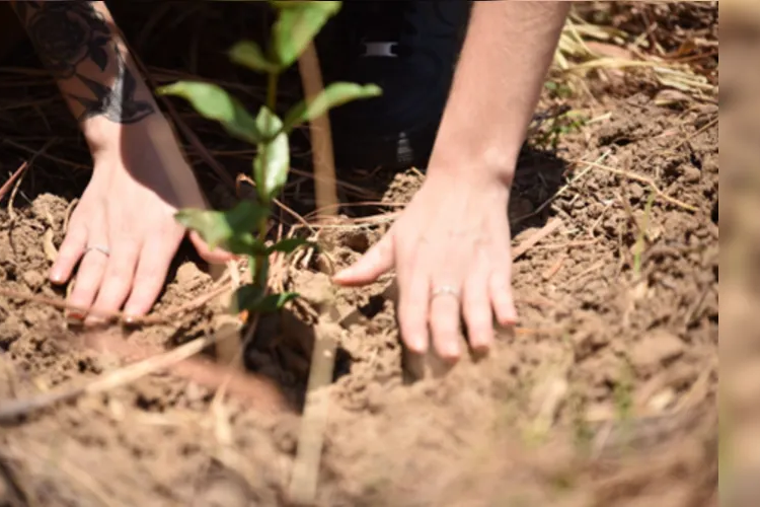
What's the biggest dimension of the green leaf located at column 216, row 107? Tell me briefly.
9.3 centimeters or so.
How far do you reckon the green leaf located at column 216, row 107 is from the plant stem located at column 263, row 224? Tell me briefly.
They're about 12.8 centimeters apart.
